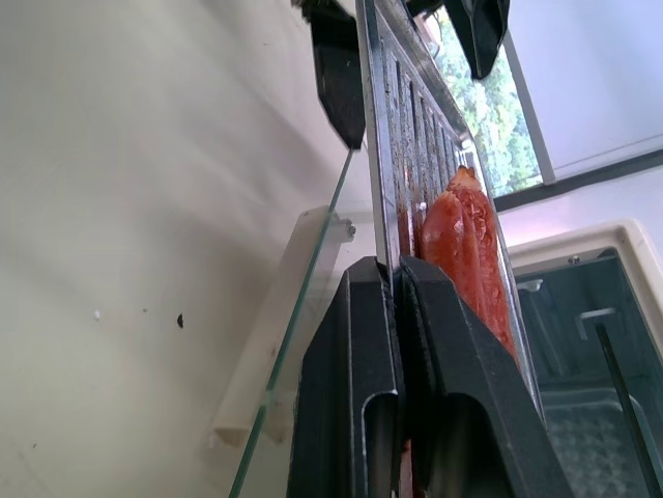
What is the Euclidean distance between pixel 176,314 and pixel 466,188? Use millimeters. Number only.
133
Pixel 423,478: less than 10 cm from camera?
yes
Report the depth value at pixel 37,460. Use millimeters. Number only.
123
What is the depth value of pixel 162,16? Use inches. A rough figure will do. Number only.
9
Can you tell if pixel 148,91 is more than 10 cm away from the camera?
yes
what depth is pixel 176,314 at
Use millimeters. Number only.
183
